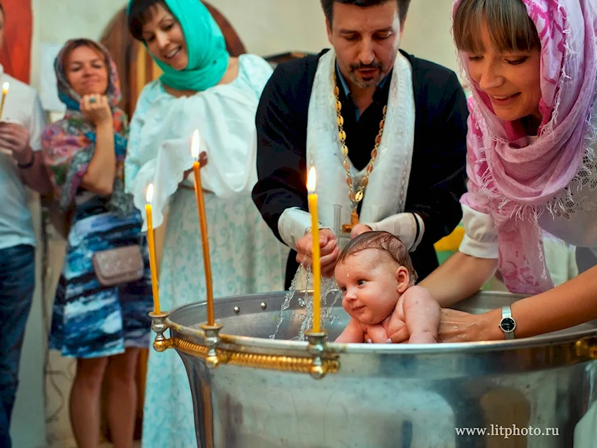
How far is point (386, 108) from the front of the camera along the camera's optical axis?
1604 mm

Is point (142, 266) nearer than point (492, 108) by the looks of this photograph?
No

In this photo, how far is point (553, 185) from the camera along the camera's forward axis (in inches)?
44.9

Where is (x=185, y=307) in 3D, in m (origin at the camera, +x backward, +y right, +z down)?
(-1.08, -0.18, 0.13)

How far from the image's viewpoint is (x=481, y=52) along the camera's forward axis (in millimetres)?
1105

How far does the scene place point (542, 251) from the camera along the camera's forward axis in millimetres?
1377

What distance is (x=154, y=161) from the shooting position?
2090mm

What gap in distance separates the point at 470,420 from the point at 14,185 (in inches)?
81.2

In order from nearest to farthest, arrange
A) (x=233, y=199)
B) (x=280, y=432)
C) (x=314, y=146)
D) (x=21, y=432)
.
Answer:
(x=280, y=432) < (x=314, y=146) < (x=233, y=199) < (x=21, y=432)

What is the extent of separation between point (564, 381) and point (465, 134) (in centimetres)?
83

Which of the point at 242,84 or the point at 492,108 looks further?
the point at 242,84

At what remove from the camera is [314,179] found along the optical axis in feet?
2.73

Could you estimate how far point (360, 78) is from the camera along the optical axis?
5.15 ft

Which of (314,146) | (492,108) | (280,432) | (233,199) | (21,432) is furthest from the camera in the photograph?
(21,432)

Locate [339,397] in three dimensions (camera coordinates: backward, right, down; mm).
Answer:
(-797, 49, 205)

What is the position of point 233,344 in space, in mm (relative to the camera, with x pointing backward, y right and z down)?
(-810, -78, 144)

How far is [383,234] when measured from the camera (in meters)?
1.28

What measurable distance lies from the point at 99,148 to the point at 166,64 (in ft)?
1.25

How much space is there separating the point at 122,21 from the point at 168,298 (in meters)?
1.32

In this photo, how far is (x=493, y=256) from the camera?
1400mm

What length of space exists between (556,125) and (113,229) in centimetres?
164

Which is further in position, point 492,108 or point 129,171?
point 129,171

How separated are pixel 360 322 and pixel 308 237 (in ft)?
0.66
